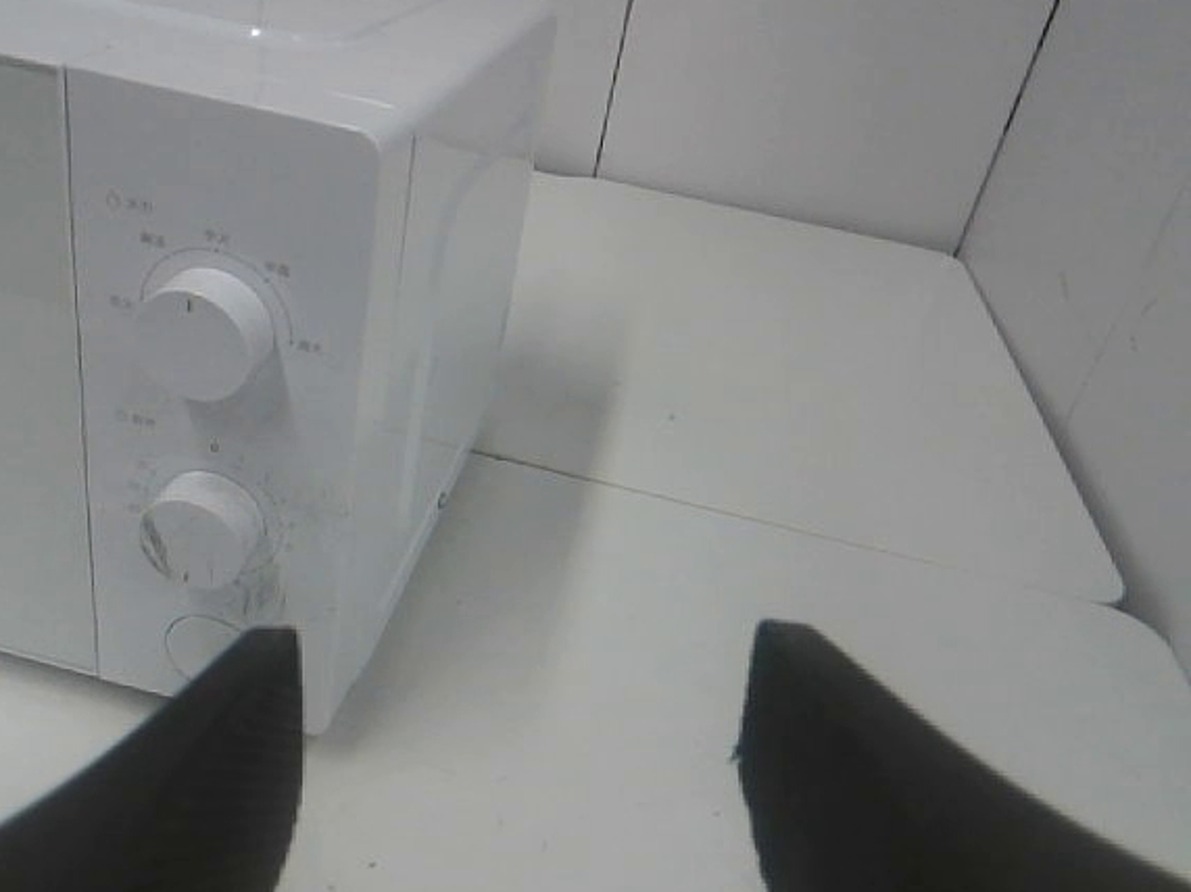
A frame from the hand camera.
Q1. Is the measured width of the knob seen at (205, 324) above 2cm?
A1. yes

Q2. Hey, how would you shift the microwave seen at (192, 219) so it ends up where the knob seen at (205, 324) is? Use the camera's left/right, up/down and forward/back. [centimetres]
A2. right by 0.4, down by 3.0 and back by 0.3

